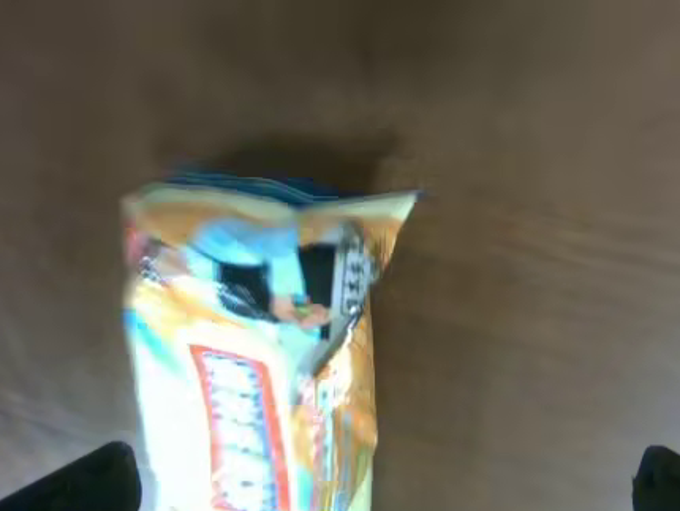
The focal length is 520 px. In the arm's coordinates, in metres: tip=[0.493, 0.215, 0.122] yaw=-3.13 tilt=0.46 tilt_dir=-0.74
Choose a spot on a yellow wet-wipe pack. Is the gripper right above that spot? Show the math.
Yellow wet-wipe pack: pixel (256, 255)
Going straight down, the gripper lands at: (490, 333)
Gap right in the picture ~ -0.074 m
Gap up in the picture ~ 0.034 m
Picture right, in the arm's axes = (cos(yaw), sin(yaw)) = (cos(-3.13), sin(-3.13)) = (-1.000, -0.012)
Picture up, in the arm's axes = (-sin(yaw), cos(yaw)) = (0.012, -1.000)
Move = gap right * picture right + gap up * picture up = -0.074 * (-1.000, -0.012) + 0.034 * (0.012, -1.000) = (0.074, -0.033) m
Target = tip + move = (0.493, 0.215) + (0.074, -0.033) = (0.567, 0.182) m
Length of the move = sqrt(0.074**2 + (-0.033)**2) = 0.081 m
Lined up (within 0.02 m)? 0.081 >= 0.02, so no
